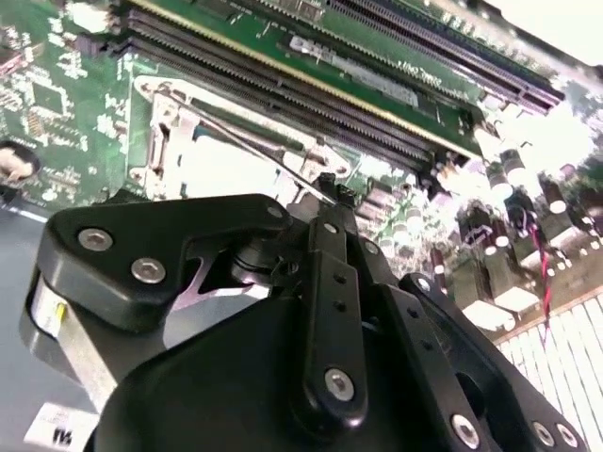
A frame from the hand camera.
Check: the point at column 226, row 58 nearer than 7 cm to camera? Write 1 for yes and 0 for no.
0
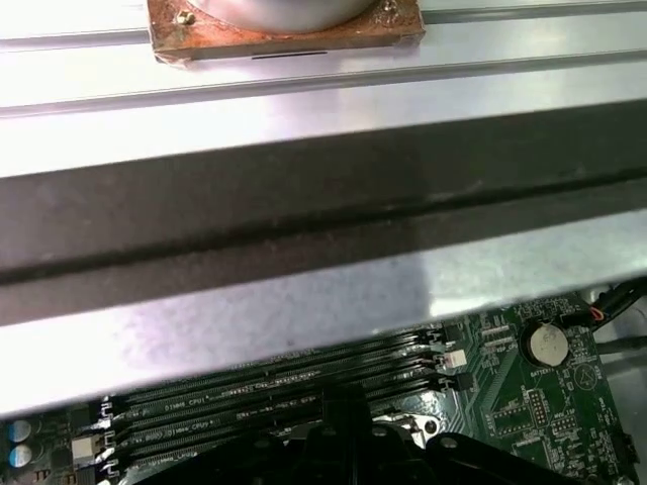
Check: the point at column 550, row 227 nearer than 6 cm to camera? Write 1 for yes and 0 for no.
1
